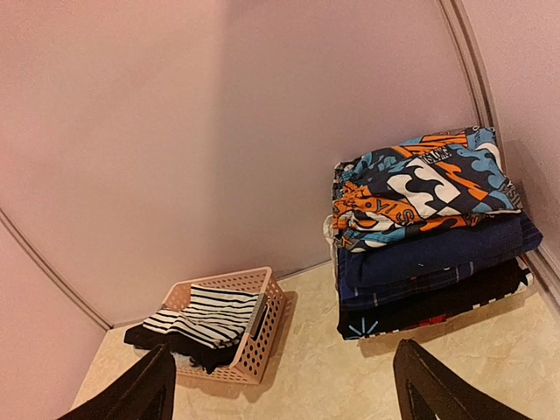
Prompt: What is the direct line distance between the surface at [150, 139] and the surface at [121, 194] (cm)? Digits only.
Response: 15.7

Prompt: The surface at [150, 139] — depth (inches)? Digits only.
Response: 19.9

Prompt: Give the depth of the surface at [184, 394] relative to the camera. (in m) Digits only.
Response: 0.481

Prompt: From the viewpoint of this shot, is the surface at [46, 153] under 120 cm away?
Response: Yes.

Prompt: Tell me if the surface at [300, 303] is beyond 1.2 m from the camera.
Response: No.

